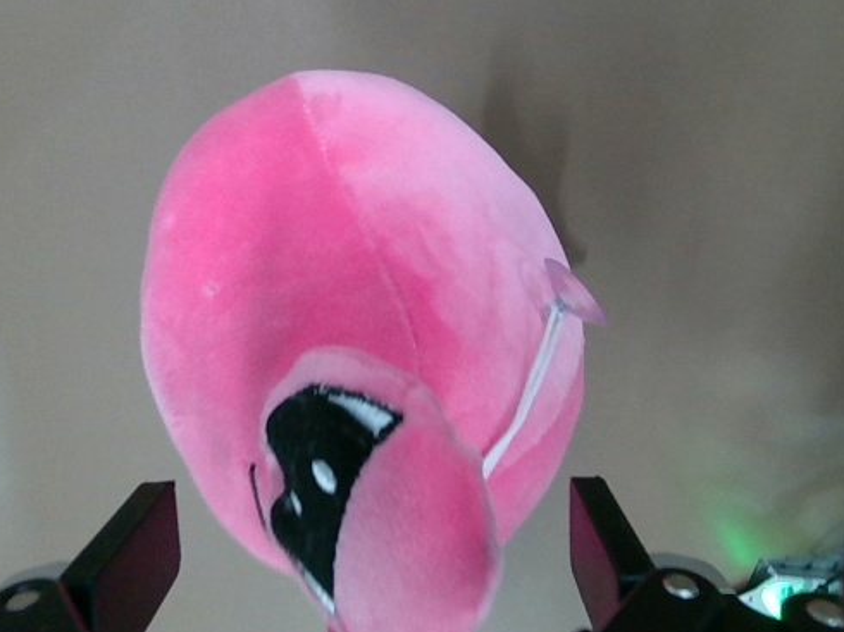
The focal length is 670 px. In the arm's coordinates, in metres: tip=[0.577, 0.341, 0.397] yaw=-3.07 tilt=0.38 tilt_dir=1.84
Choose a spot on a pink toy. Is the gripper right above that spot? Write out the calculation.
Pink toy: pixel (362, 343)
Where the gripper would land: (373, 483)
Error right in the image ≈ -0.001 m
Error up in the image ≈ 0.002 m
Image right, in the arm's axes = (cos(yaw), sin(yaw)) = (cos(-3.07), sin(-3.07)) = (-0.997, -0.072)
Image up, in the arm's axes = (-sin(yaw), cos(yaw)) = (0.072, -0.997)
Move = error right · image right + error up · image up = -0.001 · (-0.997, -0.072) + 0.002 · (0.072, -0.997) = (0.001, -0.002) m
New position = tip + move = (0.577, 0.341) + (0.001, -0.002) = (0.578, 0.339) m
Length of the move = √(0.001² + (-0.002)²) = 0.002 m
Lined up (within 0.02 m)? 0.002 < 0.02, so yes
